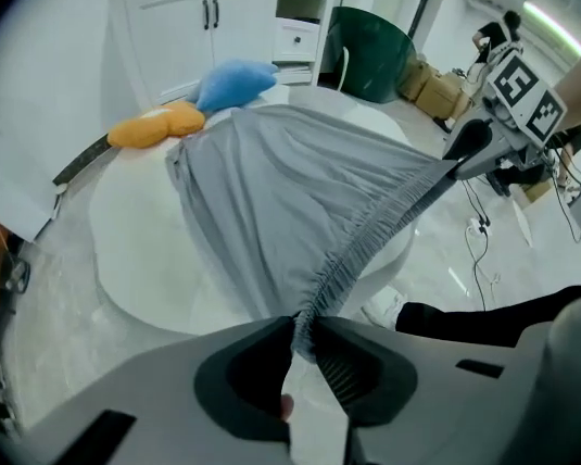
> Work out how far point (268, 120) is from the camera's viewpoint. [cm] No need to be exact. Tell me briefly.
The distance from the camera to point (268, 120) is 32 centimeters.
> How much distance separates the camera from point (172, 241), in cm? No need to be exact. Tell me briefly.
The depth of point (172, 241) is 21 centimeters.
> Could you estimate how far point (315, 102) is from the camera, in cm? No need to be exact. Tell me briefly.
The camera is separated from point (315, 102) by 49 centimeters.
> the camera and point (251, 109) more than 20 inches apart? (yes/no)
no
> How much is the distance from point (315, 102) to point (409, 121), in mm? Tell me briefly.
Point (409, 121) lies at a distance from point (315, 102) of about 1248 millimeters.
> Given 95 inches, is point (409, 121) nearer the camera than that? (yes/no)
yes
